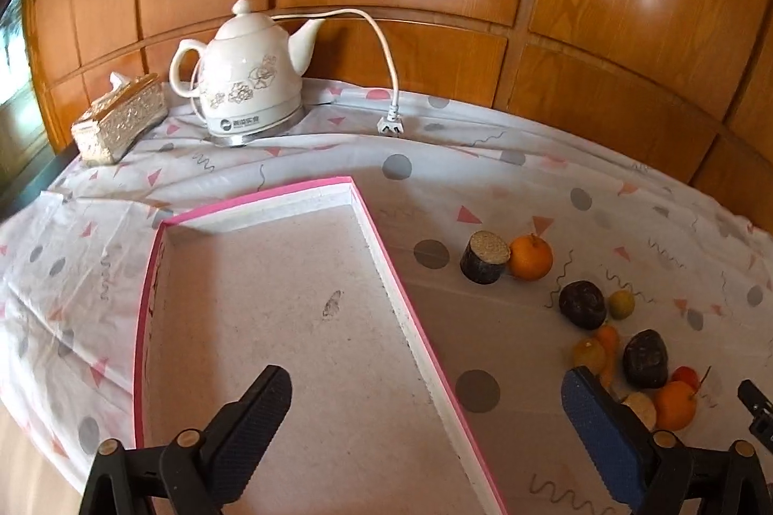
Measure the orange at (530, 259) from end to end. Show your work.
True size: about 3.8 cm
Edge pixels: (529, 280), (533, 234)
Size in the image = sqrt((533 - 529)^2 + (280 - 234)^2) = 46 px
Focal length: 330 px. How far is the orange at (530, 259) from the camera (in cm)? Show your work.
Depth = focal length * true size / size in the image = 330 * 3.8 / 46 = 27.3 cm
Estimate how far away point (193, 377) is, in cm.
17.1
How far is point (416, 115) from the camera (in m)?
0.439
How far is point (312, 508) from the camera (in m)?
0.138
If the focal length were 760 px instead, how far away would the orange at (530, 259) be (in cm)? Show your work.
Depth = focal length * true size / size in the image = 760 * 3.8 / 46 = 62.8 cm
